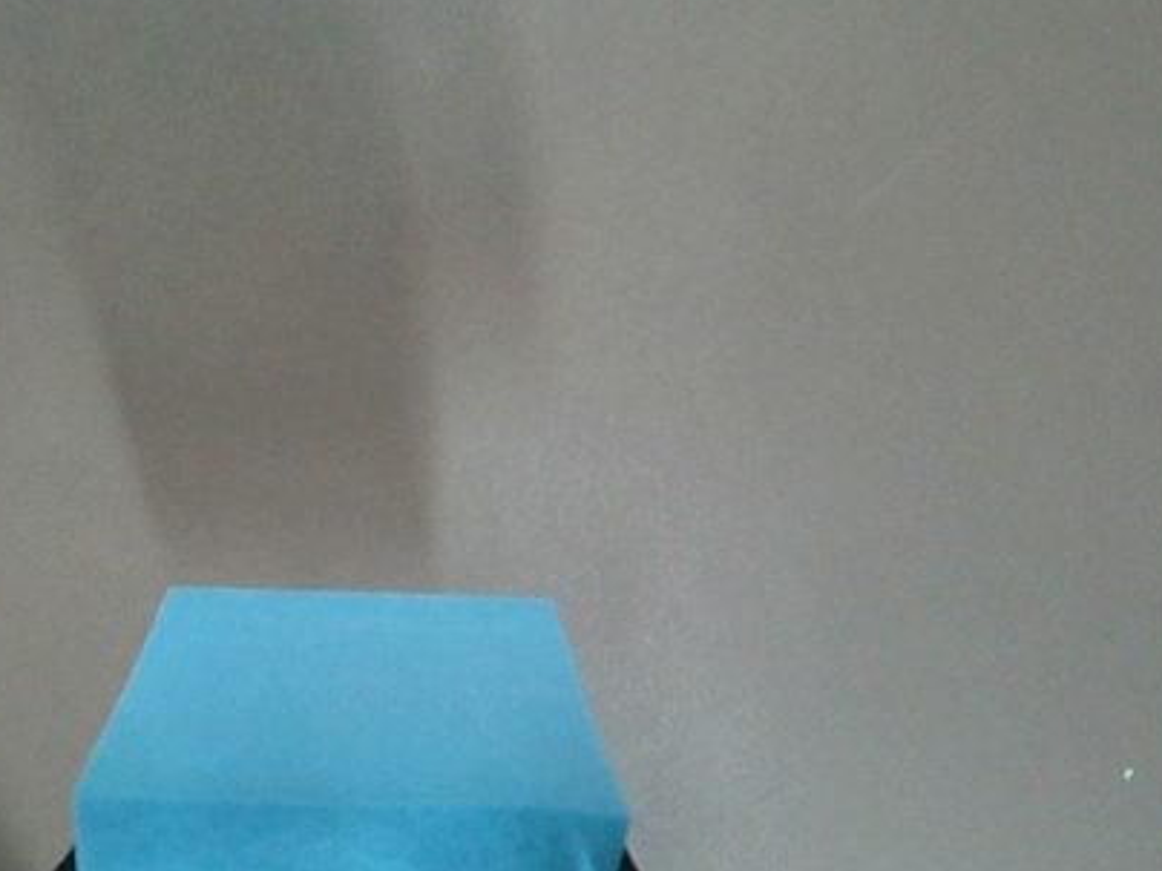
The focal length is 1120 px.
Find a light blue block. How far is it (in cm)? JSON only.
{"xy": [352, 812], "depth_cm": 11.3}
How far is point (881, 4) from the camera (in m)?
0.236
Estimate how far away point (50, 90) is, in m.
0.240
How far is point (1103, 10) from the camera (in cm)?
23.7
